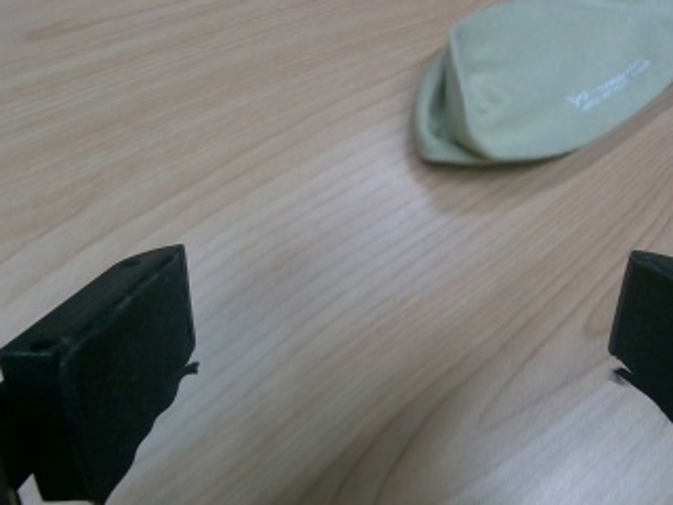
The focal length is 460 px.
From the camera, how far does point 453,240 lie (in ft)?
0.53

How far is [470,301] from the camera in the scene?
0.15m

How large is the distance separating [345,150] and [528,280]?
8.3 centimetres

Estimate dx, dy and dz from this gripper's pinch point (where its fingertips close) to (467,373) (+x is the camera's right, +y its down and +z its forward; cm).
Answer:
(2.5, 3.0, 2.6)

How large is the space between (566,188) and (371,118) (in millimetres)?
82

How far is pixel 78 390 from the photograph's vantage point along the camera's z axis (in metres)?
0.06

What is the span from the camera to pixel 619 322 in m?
0.09

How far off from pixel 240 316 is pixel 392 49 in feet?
0.46

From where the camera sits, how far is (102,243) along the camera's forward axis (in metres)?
0.15

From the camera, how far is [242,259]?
15.3cm

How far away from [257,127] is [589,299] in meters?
0.14

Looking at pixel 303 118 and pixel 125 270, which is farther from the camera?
pixel 303 118

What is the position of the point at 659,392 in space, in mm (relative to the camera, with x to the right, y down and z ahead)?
(58, 25, 78)

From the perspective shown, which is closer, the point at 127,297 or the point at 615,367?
the point at 127,297

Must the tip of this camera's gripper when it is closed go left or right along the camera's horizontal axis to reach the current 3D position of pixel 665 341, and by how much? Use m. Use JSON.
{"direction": "right", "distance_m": 0.042}

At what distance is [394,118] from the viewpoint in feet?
0.61

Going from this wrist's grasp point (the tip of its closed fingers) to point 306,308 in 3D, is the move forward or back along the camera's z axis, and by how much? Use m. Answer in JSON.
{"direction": "forward", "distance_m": 0.033}

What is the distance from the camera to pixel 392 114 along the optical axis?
187mm

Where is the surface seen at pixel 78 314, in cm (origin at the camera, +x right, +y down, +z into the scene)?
(-3.8, 0.9, 6.9)

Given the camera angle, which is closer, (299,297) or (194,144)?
(299,297)

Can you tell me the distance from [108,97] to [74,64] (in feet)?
0.08

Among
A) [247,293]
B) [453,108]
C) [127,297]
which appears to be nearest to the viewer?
[127,297]

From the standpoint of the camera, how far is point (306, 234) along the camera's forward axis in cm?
15.9

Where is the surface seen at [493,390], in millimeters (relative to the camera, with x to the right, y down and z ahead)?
(48, 42, 136)

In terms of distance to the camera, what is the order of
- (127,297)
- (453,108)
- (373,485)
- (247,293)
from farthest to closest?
(453,108), (247,293), (373,485), (127,297)

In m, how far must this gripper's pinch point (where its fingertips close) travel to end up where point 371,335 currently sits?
0.04

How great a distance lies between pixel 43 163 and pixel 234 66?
0.271ft
